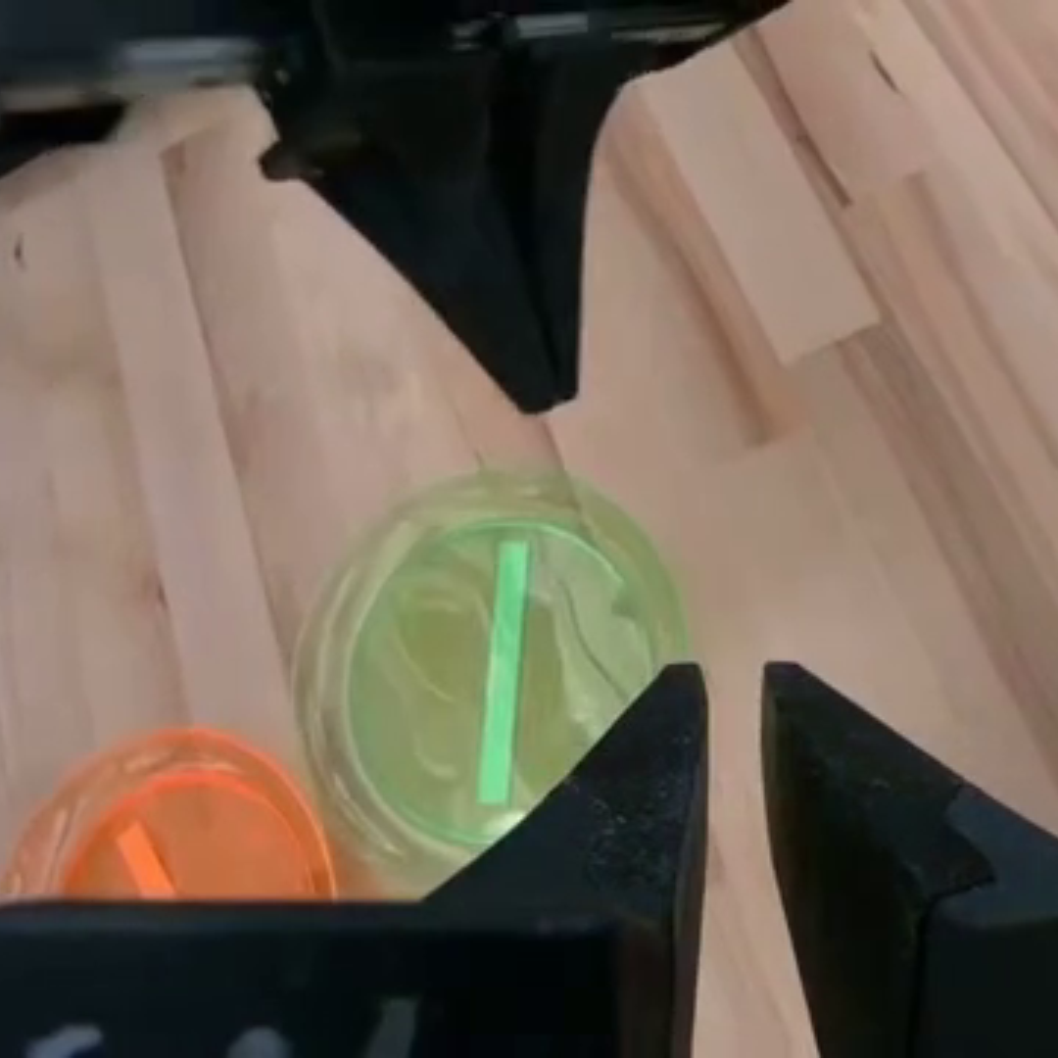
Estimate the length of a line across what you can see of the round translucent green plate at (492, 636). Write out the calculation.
Actual span: about 16.0 cm
Edges: (323, 800), (616, 507)
Span in the image = sqrt((616 - 323)^2 + (800 - 507)^2) = 414 px
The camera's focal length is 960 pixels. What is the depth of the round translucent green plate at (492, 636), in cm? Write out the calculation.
Distance from the camera = focal length * actual span / span in the image = 960 * 16.0 / 414 = 37.1 cm
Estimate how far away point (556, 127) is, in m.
0.20
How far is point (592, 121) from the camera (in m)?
0.21
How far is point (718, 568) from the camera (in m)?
0.35
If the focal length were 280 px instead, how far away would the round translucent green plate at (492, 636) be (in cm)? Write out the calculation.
Distance from the camera = focal length * actual span / span in the image = 280 * 16.0 / 414 = 10.8 cm
